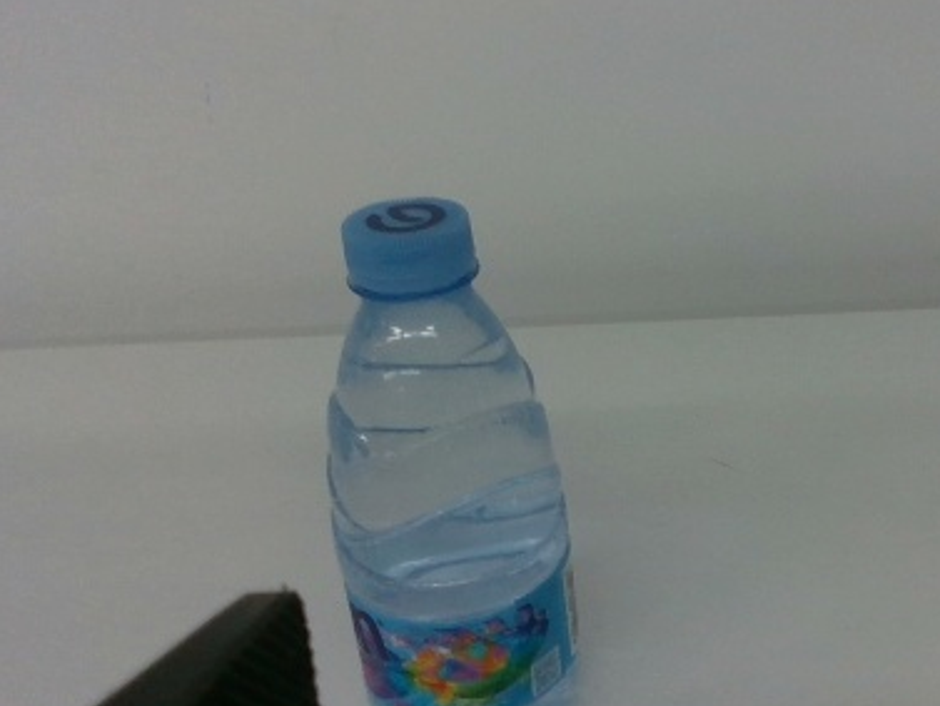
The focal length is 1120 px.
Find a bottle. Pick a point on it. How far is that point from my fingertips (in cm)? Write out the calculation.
Where the fingertips would meet: at (686, 694), depth ≈ 11.9 cm
Bottle: at (447, 497), depth ≈ 28.9 cm
Forward = object depth - fingertip depth = 28.9 - 11.9 = 17.0 cm
Right of the fingertips ≈ -5.1 cm
Down from the fingertips ≈ -0.4 cm
Distance = sqrt(forward^2 + right^2 + down^2) = sqrt(17.0^2 + (-5.1)^2 + (-0.4)^2) = 17.8 cm
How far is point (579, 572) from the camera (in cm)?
40.8
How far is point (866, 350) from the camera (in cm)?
55.4
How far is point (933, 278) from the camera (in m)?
0.64
